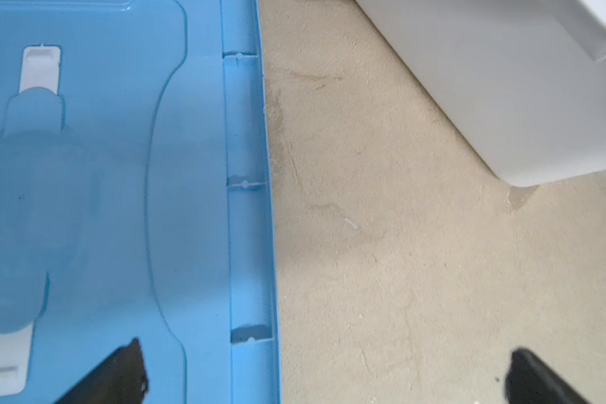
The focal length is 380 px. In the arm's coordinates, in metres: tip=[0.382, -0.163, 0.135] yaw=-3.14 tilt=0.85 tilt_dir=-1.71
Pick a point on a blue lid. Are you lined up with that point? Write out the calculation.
Blue lid: pixel (34, 118)
Spot straight below the gripper: (284, 341)
Gap right in the image ≈ -0.139 m
Gap up in the image ≈ 0.105 m
Image right, in the arm's axes = (cos(yaw), sin(yaw)) = (cos(-3.14), sin(-3.14)) = (-1.000, -0.002)
Image up, in the arm's axes = (-sin(yaw), cos(yaw)) = (0.002, -1.000)
Move = gap right × image right + gap up × image up = -0.139 × (-1.000, -0.002) + 0.105 × (0.002, -1.000) = (0.139, -0.105) m
Goal = tip + move = (0.382, -0.163) + (0.139, -0.105) = (0.521, -0.268) m
Length of the move = √(0.139² + (-0.105)²) = 0.174 m
Lined up (within 0.02 m)? 0.174 ≥ 0.02, so no
